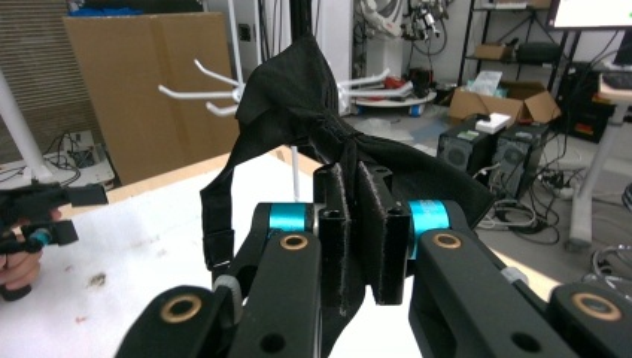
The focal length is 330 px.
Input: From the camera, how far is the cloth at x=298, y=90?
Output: about 0.12 m
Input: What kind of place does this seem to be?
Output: It looks like a cluttered lab or workshop, with a white-topped table in front and equipment and cables on the floor behind.
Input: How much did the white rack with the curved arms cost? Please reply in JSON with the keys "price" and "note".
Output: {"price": null, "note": "The photo doesn't show what the rack cost, so I can't tell."}
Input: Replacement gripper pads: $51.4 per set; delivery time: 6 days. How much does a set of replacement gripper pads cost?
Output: $51.4 per set
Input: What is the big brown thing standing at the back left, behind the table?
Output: It looks like a large cardboard box or panel.
